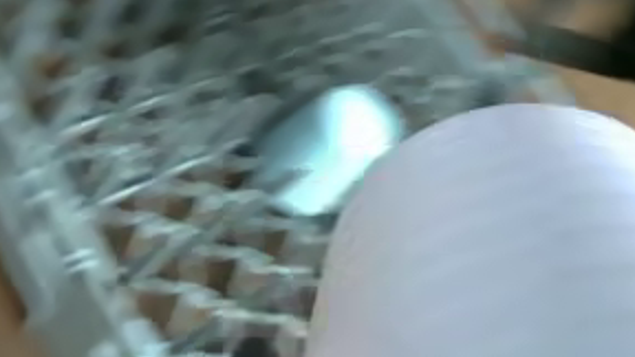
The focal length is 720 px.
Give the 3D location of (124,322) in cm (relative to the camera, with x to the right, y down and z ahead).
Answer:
(-9.4, 7.0, 35.2)

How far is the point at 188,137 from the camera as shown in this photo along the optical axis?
527mm

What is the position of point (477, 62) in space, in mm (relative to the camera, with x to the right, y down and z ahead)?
(159, -117, 714)

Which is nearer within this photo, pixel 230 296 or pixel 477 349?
pixel 477 349

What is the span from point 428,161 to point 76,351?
1.139 ft

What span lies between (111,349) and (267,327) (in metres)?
0.147

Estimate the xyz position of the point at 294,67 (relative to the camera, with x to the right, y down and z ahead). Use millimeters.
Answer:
(-21, -98, 625)

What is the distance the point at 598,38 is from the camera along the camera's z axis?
0.758ft

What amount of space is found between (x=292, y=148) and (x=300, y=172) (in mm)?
18

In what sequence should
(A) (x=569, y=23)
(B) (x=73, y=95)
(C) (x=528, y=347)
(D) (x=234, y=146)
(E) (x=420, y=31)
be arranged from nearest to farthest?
(C) (x=528, y=347) → (A) (x=569, y=23) → (B) (x=73, y=95) → (D) (x=234, y=146) → (E) (x=420, y=31)

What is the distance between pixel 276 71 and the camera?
2.004 feet

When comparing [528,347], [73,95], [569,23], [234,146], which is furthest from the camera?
[234,146]

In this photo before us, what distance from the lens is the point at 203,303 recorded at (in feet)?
1.576

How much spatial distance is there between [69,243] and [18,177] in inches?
2.07

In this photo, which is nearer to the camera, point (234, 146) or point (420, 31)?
point (234, 146)

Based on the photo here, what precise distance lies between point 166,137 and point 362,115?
14.3 centimetres

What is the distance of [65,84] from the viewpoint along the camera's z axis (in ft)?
1.604

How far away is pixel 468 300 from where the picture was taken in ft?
0.206

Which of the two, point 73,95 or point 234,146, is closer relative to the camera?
point 73,95

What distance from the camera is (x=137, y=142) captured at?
50.3cm

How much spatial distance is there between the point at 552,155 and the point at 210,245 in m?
0.436

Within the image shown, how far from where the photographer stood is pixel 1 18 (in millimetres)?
488

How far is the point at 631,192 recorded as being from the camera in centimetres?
7.4
